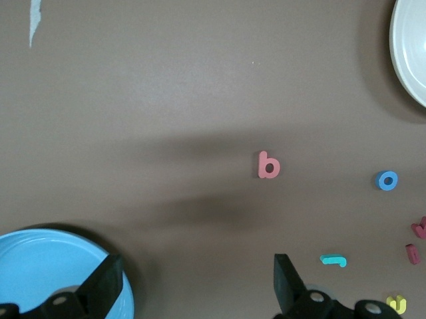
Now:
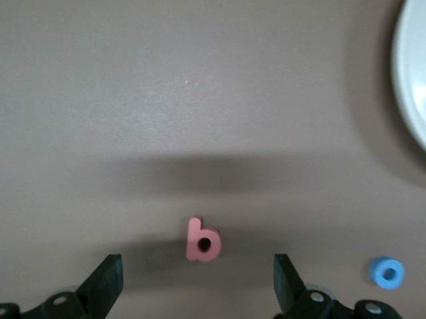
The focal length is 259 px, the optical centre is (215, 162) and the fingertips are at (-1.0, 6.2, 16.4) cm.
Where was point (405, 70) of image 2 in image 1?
[398, 39]
